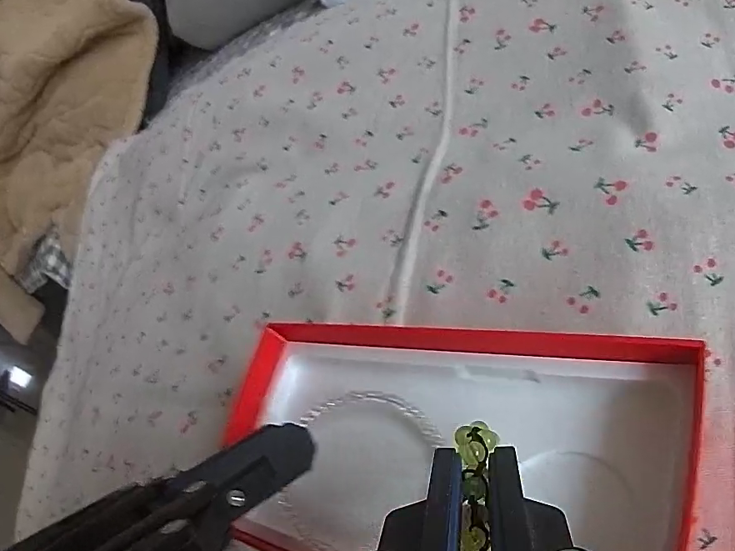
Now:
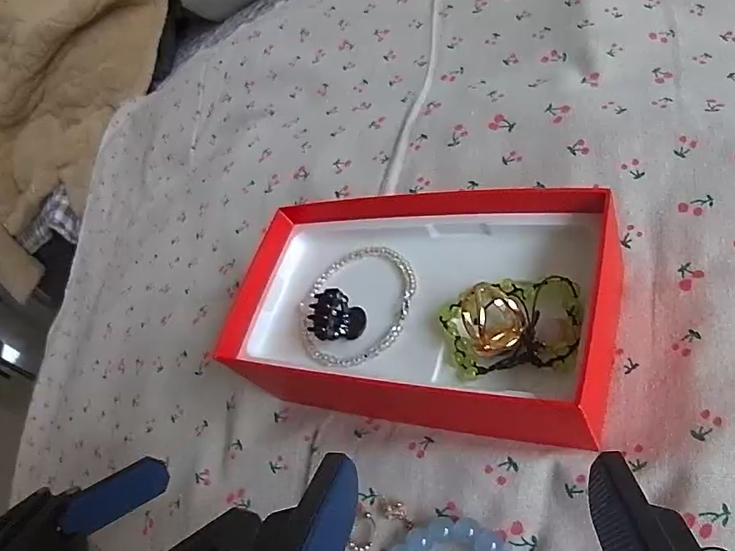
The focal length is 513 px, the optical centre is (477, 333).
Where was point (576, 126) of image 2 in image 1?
[635, 210]
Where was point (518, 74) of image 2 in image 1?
[556, 131]
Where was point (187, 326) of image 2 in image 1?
[176, 433]
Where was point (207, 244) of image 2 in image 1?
[195, 329]
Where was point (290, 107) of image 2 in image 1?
[284, 162]
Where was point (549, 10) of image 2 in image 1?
[588, 47]
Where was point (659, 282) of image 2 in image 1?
out of view
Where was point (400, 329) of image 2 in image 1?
hidden
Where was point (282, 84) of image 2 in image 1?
[274, 133]
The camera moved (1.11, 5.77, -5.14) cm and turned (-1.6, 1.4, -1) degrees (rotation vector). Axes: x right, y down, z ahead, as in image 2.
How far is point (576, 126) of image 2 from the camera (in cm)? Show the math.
In image 1: (635, 210)
Lens distortion: too large to triangulate
Depth ≈ 27.5 cm
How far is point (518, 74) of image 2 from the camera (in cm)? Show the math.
In image 1: (556, 131)
Lens distortion: too large to triangulate
Depth ≈ 32.2 cm
